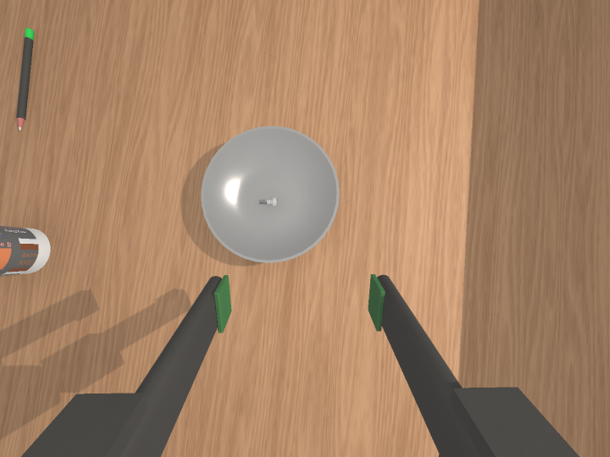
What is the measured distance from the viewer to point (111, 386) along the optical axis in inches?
13.11

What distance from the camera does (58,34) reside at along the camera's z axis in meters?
0.38

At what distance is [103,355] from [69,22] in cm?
44.9

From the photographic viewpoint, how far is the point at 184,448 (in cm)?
32.3

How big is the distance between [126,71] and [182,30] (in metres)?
0.09

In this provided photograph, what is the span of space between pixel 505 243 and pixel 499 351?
126mm

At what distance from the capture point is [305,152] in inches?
12.84

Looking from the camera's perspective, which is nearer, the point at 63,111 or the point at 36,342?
the point at 36,342

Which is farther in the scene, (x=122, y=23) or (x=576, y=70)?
(x=122, y=23)

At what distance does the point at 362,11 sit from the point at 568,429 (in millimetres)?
561

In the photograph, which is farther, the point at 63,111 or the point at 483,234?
the point at 63,111

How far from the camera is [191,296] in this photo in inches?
13.33

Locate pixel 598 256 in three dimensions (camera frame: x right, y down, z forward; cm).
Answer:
(34.5, 3.3, 32.3)

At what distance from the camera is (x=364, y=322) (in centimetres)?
32.7

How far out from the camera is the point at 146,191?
0.35 metres

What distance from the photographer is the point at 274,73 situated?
36.0cm

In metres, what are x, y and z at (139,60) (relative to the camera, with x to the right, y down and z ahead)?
(-0.223, -0.227, 0.370)
